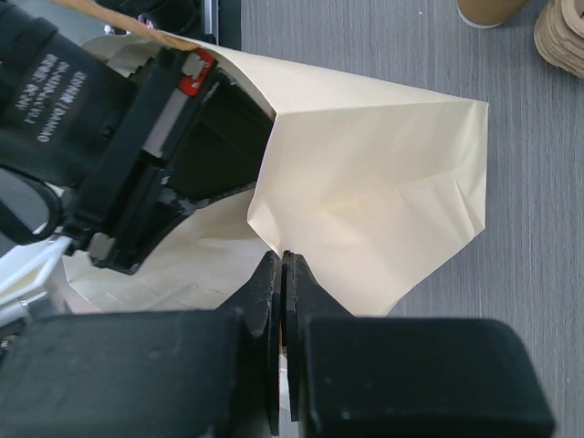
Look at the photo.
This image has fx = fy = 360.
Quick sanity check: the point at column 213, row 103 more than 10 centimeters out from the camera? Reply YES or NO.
YES

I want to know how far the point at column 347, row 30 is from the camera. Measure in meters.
0.424 meters

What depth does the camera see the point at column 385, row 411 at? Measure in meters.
0.030 meters

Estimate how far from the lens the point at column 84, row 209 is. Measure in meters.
0.130 meters

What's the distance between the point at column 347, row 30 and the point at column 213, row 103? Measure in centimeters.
32.4 centimeters

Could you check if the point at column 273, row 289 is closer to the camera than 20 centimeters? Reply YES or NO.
YES

